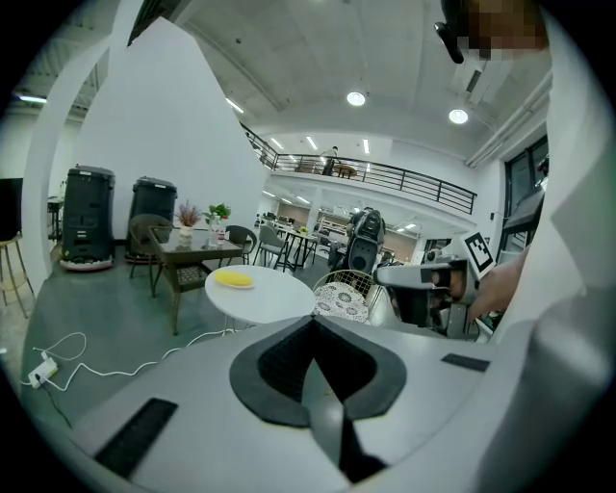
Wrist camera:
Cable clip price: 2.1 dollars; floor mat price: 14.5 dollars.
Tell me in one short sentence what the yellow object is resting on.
The yellow object is on the round white table.
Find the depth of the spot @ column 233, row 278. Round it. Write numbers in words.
Two feet
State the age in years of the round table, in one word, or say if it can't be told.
Unknown
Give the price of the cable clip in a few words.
2.1 dollars
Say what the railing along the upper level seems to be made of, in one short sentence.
The railing seems to be made of metal.
